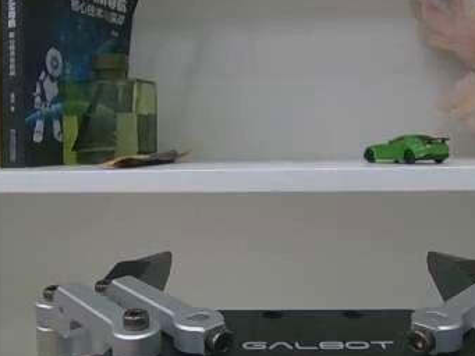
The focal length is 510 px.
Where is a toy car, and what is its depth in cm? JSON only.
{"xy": [407, 149], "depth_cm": 44.7}
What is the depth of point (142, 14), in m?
0.686
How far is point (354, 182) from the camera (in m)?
0.413
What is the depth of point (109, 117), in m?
0.561
